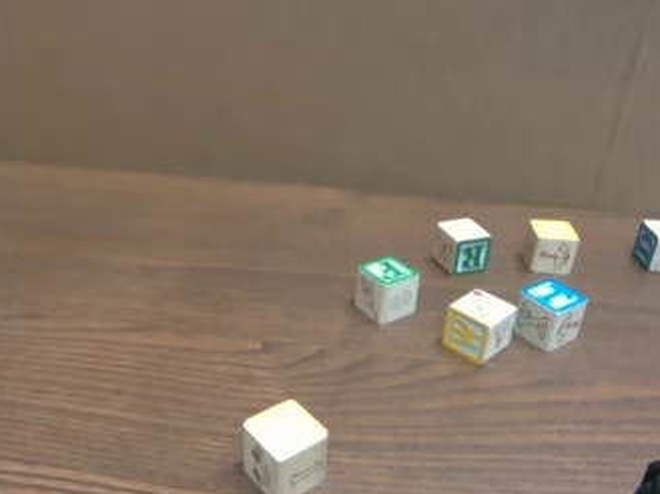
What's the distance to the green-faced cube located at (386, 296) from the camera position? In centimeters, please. around 41.6 centimeters
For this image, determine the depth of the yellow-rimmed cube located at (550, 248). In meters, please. around 0.479 meters
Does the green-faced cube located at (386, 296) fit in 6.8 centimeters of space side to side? yes
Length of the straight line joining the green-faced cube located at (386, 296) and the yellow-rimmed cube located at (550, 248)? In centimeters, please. around 14.9 centimeters
